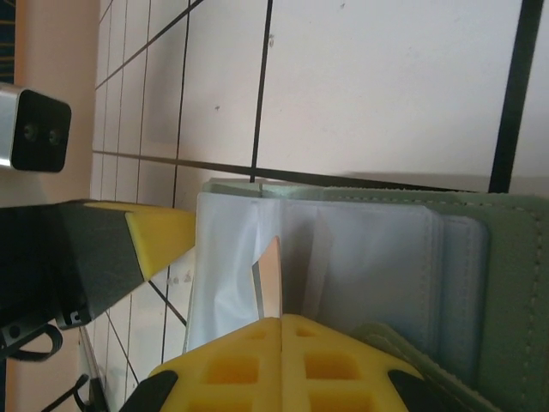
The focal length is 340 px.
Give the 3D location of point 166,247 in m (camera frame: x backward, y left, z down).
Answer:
(-0.175, 0.055, 0.020)

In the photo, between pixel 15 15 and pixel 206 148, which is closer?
pixel 206 148

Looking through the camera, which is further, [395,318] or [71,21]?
[71,21]

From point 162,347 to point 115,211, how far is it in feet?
0.43

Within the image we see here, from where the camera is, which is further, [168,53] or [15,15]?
[15,15]

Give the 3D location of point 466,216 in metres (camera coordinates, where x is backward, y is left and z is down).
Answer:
(-0.076, -0.043, 0.002)

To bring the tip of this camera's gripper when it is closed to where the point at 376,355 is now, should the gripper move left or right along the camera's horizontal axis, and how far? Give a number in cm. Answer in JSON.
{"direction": "right", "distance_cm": 1.8}

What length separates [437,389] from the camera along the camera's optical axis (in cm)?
7.0

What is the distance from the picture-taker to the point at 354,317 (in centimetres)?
9.9

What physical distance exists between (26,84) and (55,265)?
0.52 meters

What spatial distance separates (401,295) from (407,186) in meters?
0.03

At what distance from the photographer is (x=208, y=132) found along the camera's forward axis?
7.52 inches

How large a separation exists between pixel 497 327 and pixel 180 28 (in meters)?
0.25

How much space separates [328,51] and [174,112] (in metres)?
0.15

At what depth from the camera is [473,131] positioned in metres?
0.08

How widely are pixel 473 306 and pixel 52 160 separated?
0.711 ft

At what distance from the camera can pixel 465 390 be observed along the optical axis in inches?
2.63

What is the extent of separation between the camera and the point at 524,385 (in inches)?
2.51

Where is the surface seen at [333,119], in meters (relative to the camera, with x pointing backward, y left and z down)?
(-0.113, -0.020, -0.030)

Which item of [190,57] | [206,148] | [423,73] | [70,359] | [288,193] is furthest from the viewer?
[70,359]

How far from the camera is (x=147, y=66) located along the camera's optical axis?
301 mm

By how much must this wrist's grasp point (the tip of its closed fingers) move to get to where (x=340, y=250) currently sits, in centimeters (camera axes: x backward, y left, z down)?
(-1.2, -1.8, -2.2)

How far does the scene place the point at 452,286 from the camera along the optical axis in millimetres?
78

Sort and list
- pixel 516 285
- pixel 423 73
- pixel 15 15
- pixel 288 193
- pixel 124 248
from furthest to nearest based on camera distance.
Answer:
pixel 15 15
pixel 124 248
pixel 288 193
pixel 423 73
pixel 516 285

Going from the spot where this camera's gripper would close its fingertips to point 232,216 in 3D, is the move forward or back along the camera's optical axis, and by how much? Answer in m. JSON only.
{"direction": "forward", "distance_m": 0.068}

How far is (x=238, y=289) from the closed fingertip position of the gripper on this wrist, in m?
0.07

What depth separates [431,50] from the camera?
0.09 m
